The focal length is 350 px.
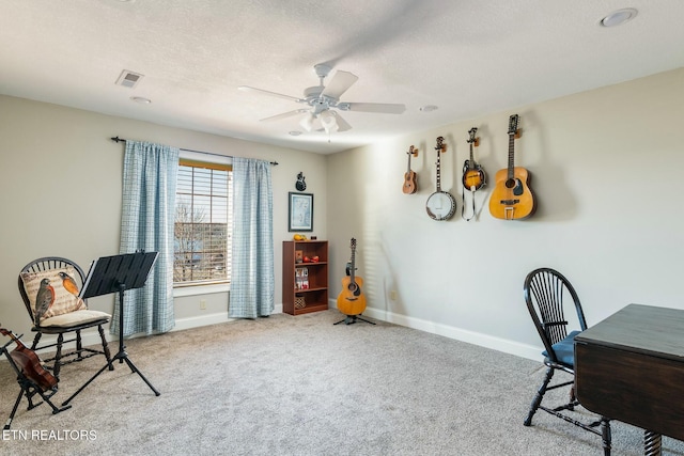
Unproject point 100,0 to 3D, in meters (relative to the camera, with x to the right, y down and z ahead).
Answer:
(-1.27, -1.20, 1.85)

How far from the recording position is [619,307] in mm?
2795

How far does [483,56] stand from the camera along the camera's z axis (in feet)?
7.88

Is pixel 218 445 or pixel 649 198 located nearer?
pixel 218 445

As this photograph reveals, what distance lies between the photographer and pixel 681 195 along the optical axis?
2561 millimetres

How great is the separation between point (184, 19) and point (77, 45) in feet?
2.87

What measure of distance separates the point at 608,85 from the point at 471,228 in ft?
5.42

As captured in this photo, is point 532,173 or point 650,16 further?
point 532,173

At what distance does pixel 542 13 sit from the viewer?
1.93 m

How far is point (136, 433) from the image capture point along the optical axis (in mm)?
2018

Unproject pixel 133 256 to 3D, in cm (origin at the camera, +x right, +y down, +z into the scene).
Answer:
(-150, 21, 253)

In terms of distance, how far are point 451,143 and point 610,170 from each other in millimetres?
1511

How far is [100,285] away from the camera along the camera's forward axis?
2.43 m

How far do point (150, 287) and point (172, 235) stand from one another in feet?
2.05

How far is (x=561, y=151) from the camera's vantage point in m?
3.12

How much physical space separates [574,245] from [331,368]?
7.68 feet

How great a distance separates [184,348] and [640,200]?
4.19m

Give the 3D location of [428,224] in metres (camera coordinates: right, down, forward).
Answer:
(1.02, -0.04, 4.16)

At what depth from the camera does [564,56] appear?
239cm

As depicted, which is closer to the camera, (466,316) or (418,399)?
(418,399)

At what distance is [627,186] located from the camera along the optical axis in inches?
110

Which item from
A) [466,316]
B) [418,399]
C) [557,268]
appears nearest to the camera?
[418,399]

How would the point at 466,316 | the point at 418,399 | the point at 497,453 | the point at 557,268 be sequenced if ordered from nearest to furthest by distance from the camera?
the point at 497,453 < the point at 418,399 < the point at 557,268 < the point at 466,316
